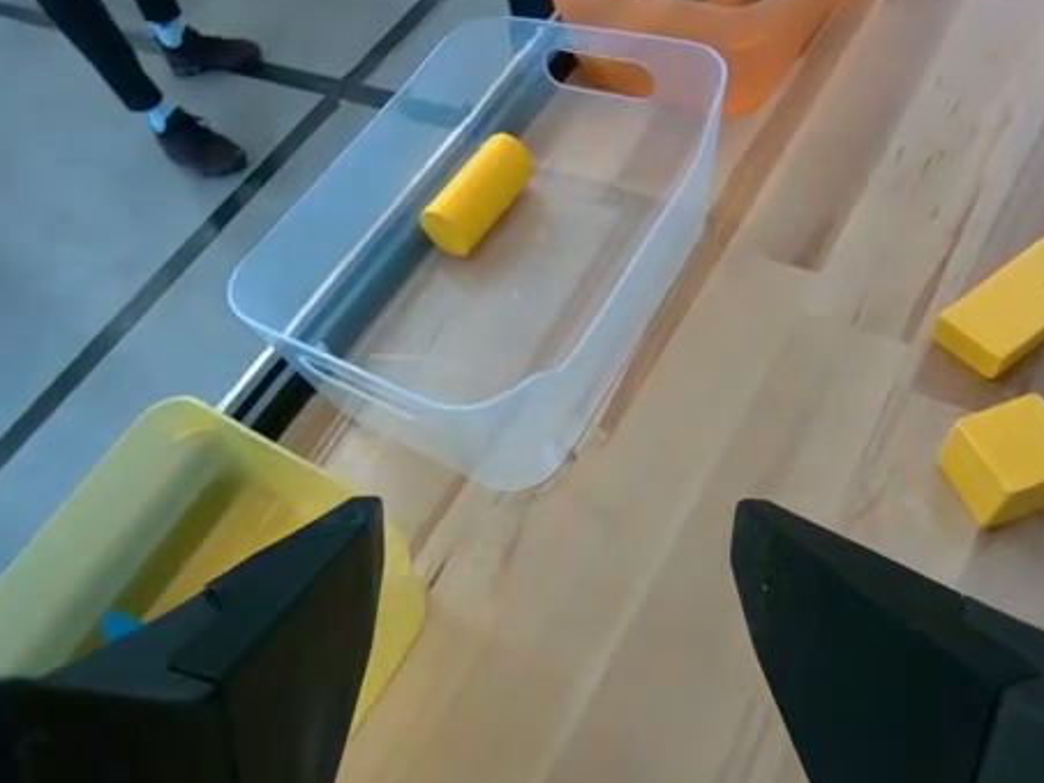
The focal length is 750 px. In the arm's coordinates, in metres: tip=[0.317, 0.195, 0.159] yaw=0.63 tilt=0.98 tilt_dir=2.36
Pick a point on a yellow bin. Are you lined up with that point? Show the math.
Yellow bin: pixel (199, 493)
Where the gripper would land if lowered vertically: (663, 752)
Gap right in the image ≈ -0.182 m
Gap up in the image ≈ 0.108 m
Image right, in the arm's axes = (cos(yaw), sin(yaw)) = (cos(0.63), sin(0.63)) = (0.808, 0.589)
Image up, in the arm's axes = (-sin(yaw), cos(yaw)) = (-0.589, 0.808)
Move = gap right × image right + gap up × image up = -0.182 × (0.808, 0.589) + 0.108 × (-0.589, 0.808) = (-0.211, -0.020) m
Goal = tip + move = (0.317, 0.195) + (-0.211, -0.020) = (0.106, 0.175) m
Distance to move = √((-0.211)² + (-0.020)²) = 0.212 m
Lined up (within 0.02 m)? 0.212 ≥ 0.02, so no
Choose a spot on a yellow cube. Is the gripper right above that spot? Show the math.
Yellow cube: pixel (1015, 456)
Where the gripper would land if lowered vertically: (663, 752)
Gap right in the image ≈ 0.125 m
Gap up in the image ≈ 0.077 m
Image right, in the arm's axes = (cos(yaw), sin(yaw)) = (cos(0.63), sin(0.63)) = (0.808, 0.589)
Image up, in the arm's axes = (-sin(yaw), cos(yaw)) = (-0.589, 0.808)
Move = gap right × image right + gap up × image up = 0.125 × (0.808, 0.589) + 0.077 × (-0.589, 0.808) = (0.056, 0.136) m
Goal = tip + move = (0.317, 0.195) + (0.056, 0.136) = (0.373, 0.331) m
Distance to move = √(0.056² + 0.136²) = 0.147 m
Lined up (within 0.02 m)? 0.147 ≥ 0.02, so no
